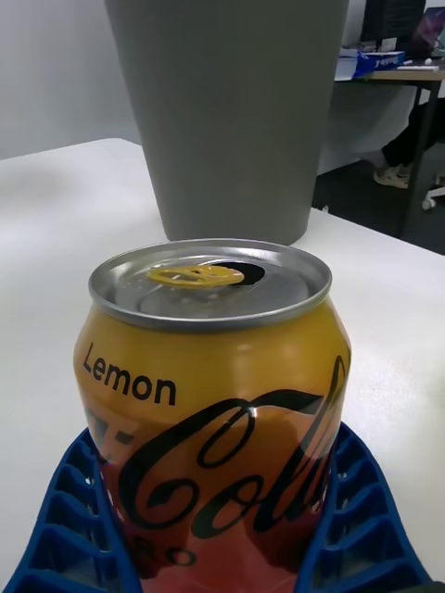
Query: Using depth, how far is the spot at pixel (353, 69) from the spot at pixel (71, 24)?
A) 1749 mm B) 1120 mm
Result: B)
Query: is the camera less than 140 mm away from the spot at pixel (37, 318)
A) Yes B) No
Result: B)
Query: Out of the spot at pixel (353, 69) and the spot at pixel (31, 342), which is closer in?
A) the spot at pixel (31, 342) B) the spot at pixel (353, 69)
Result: A)
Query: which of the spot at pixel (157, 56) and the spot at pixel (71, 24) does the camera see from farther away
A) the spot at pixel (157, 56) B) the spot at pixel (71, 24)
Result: B)
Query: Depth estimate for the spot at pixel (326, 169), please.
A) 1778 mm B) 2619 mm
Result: B)
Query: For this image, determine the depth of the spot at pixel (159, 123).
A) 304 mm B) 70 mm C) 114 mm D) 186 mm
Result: A)
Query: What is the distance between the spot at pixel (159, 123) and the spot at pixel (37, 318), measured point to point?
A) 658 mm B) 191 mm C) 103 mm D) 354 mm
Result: B)
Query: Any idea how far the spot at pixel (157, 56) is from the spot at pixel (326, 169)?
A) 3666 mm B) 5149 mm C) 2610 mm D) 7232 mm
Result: C)
